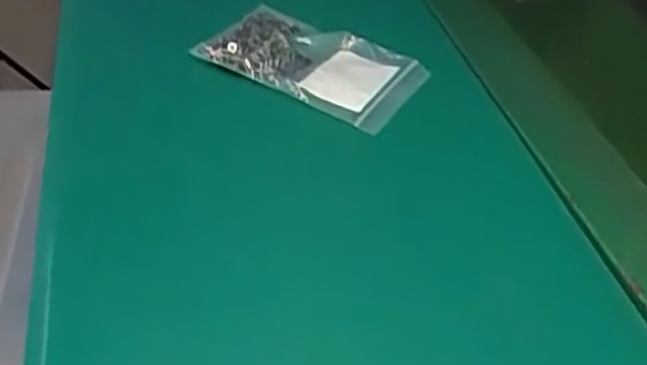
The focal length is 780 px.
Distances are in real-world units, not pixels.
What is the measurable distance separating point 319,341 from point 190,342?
14.2 centimetres

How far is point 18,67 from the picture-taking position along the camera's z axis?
178.6cm

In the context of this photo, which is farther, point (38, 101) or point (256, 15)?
point (38, 101)

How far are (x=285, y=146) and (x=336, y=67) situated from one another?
0.231 feet

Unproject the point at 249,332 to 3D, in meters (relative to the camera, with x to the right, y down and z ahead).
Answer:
(-0.068, 0.137, 0.709)

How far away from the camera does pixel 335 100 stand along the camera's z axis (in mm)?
534

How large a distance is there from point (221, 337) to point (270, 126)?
0.239 m

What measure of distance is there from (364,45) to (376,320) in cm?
21.3

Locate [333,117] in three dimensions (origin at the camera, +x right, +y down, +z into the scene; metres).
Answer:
(0.006, -0.044, 0.525)

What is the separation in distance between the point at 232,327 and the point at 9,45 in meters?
1.320

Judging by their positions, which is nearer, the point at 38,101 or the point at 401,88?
the point at 401,88

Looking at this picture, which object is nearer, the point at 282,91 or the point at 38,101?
the point at 282,91

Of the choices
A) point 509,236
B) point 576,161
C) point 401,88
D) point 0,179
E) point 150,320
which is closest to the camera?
point 509,236

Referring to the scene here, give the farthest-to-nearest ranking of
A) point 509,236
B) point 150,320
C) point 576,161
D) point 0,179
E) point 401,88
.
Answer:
point 0,179, point 150,320, point 576,161, point 401,88, point 509,236

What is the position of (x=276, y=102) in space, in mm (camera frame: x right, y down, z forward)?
(-33, -56, 547)

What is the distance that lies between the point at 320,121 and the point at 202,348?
0.981ft

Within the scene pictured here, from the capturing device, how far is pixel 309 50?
0.577 meters

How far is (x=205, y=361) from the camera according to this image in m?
0.727

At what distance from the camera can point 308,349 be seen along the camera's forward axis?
0.674 m

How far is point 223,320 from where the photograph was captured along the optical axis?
2.333 feet

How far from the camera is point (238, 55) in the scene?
0.549 m

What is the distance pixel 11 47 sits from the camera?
1778 millimetres

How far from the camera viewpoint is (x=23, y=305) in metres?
0.867
